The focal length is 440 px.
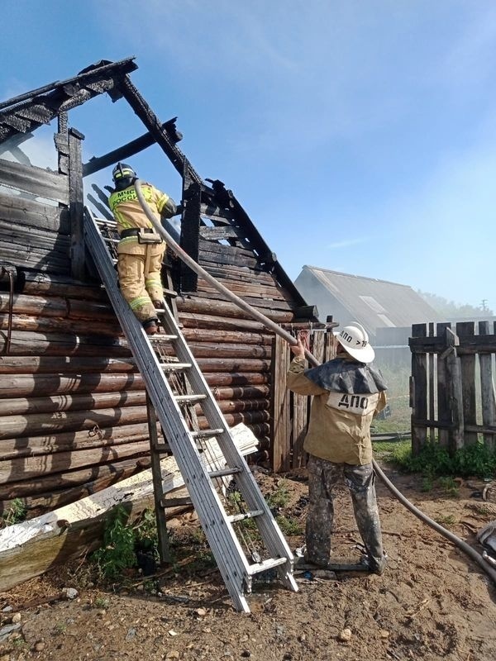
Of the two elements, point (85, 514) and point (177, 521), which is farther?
point (177, 521)

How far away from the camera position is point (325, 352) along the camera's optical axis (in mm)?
8922

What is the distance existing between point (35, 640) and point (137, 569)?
120 cm

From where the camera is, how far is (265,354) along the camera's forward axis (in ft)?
29.9

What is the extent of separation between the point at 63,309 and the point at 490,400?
675cm

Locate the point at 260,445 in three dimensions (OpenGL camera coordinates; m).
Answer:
(0.24, -2.19, -8.43)

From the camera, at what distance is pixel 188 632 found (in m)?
3.25

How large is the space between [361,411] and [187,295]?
4335 mm

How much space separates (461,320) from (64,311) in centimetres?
5621

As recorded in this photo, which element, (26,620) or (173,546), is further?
(173,546)

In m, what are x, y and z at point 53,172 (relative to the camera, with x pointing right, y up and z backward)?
(-2.76, 2.25, -6.30)

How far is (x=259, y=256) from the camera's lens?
9844 mm

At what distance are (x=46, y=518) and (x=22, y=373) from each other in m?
1.81

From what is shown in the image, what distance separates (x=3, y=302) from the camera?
540cm

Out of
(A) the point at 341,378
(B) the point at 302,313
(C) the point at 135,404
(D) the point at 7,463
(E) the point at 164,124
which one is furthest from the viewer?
(B) the point at 302,313

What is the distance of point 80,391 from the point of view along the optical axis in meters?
6.00

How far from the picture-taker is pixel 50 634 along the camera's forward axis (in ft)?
11.1

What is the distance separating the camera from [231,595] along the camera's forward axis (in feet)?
11.7

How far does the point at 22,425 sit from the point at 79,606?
7.74 feet

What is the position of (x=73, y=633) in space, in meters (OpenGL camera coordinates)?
(-1.32, -2.29, -3.36)

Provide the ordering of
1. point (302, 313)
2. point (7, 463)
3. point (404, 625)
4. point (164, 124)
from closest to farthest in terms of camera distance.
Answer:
point (404, 625)
point (7, 463)
point (164, 124)
point (302, 313)

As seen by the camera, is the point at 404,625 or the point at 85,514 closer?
the point at 404,625

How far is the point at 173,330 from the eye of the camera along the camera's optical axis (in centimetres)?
578
